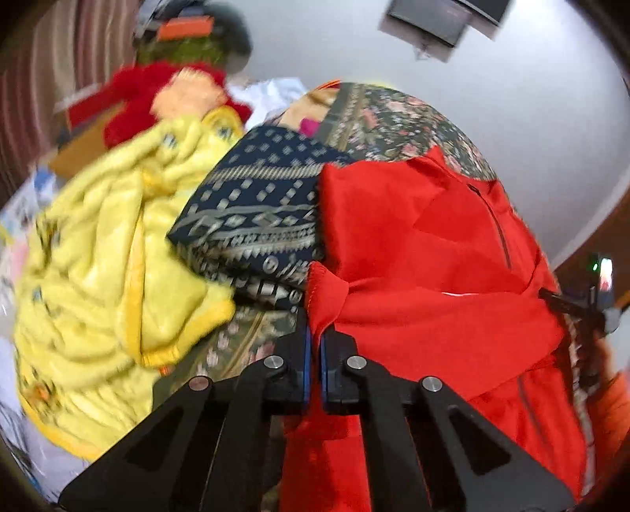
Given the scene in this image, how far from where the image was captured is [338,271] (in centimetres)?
19.0

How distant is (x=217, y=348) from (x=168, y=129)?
0.29 m

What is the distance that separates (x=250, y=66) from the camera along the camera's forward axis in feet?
3.82

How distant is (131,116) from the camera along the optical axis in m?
0.24

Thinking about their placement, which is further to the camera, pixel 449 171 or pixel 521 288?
pixel 449 171

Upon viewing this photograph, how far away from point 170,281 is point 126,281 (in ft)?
0.14

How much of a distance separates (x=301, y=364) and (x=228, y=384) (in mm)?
27

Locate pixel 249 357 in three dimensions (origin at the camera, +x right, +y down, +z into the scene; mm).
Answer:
(-57, 90, 188)

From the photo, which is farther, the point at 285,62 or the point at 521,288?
the point at 285,62

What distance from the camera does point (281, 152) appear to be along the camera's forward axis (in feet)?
0.91

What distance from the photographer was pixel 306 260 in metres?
0.23

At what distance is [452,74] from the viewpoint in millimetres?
909

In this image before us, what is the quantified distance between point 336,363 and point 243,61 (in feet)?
5.64

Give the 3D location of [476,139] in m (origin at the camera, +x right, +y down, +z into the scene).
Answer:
(0.994, -0.706, 1.134)

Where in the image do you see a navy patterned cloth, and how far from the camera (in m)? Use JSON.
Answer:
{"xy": [256, 212], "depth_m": 0.210}

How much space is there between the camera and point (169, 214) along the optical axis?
0.735ft

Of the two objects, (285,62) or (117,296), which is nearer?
(117,296)

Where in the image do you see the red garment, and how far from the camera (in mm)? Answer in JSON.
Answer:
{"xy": [425, 243], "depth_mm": 265}

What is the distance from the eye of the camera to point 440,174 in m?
0.33
